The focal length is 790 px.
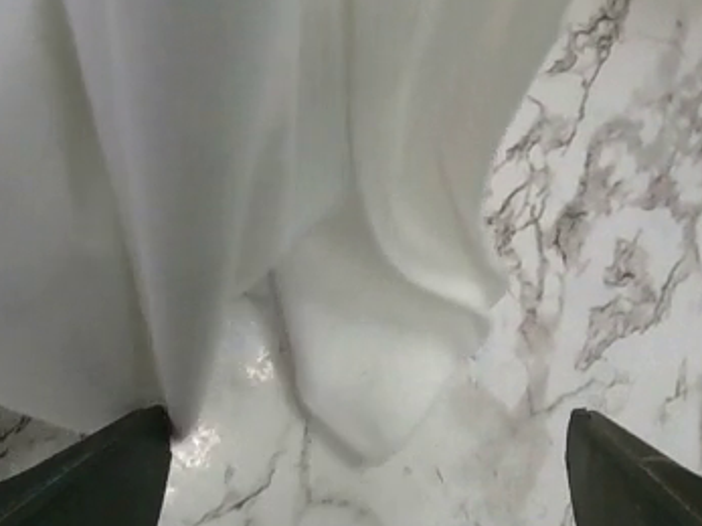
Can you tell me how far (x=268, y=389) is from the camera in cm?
24.0

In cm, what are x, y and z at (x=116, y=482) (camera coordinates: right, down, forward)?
(-3.7, 3.4, 12.4)

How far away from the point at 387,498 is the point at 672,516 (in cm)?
17.6

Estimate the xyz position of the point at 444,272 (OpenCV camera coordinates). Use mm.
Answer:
(30, 3, 256)

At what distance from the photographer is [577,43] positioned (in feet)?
1.128

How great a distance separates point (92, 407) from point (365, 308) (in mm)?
88

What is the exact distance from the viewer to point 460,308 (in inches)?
10.48

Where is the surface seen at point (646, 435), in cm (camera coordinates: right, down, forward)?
(12.9, 7.5, 33.3)

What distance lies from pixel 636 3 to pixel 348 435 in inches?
9.92

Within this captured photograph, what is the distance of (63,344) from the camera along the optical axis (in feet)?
0.631

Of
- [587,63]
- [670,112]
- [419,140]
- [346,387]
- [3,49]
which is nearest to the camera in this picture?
[3,49]

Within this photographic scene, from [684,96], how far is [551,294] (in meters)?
0.144

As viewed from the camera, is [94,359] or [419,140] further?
[419,140]

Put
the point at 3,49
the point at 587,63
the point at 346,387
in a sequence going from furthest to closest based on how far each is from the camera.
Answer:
the point at 587,63, the point at 346,387, the point at 3,49

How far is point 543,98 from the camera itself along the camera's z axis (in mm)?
326

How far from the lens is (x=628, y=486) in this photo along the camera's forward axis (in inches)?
4.28

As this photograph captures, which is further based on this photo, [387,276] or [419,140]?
[387,276]

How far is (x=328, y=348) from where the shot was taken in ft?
0.804

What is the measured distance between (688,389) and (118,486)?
0.300 m

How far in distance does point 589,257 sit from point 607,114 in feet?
0.222

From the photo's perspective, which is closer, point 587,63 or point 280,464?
point 280,464

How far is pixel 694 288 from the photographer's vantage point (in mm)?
367

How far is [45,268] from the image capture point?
187mm
